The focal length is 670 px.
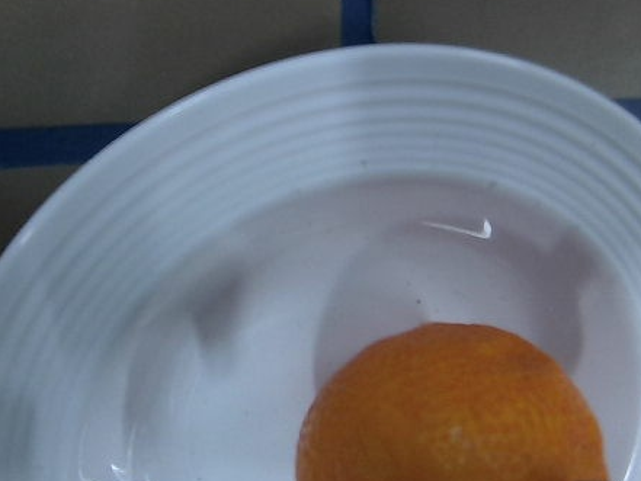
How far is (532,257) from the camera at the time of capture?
18.4 cm

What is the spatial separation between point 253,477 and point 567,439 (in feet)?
0.314

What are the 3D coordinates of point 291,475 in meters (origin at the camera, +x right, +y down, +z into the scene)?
(-0.009, 0.071, 0.202)

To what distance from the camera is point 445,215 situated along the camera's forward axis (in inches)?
6.76

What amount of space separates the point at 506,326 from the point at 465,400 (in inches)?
2.54

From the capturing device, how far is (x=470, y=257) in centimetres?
18.6

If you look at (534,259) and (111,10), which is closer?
(111,10)

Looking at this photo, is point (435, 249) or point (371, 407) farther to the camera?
point (435, 249)

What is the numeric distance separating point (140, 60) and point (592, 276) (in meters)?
0.129

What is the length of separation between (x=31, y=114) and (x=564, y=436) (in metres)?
0.142

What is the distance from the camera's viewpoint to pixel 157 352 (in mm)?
172

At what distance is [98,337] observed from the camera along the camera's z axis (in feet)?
0.500

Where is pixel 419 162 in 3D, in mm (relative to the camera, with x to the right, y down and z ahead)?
(23, -18, 156)

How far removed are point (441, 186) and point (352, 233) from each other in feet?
0.084

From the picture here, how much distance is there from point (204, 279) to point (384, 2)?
84 mm

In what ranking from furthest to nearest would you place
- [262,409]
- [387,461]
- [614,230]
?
1. [262,409]
2. [614,230]
3. [387,461]

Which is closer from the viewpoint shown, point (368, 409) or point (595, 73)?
point (368, 409)

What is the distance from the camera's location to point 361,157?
15.2 centimetres

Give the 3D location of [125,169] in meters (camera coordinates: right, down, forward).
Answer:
(-0.040, -0.015, 0.137)

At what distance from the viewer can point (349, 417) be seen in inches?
5.93

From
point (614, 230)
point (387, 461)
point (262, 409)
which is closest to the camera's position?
point (387, 461)

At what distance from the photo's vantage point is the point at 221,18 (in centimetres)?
16.5

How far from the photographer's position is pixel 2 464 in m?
0.152
